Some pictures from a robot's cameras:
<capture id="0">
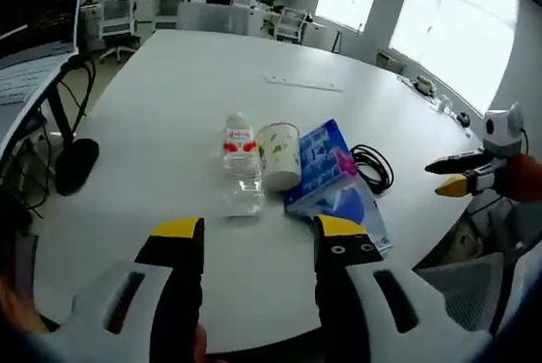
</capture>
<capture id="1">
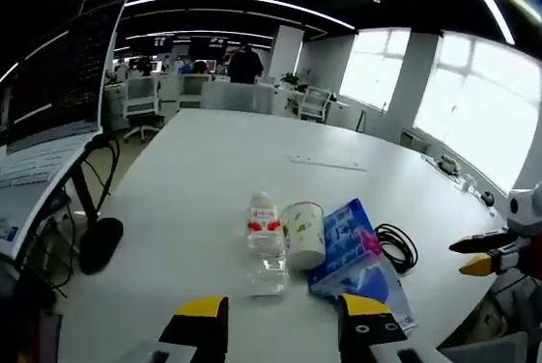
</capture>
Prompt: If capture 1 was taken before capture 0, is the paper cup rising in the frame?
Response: yes

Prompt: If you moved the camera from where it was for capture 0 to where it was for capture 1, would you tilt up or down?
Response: up

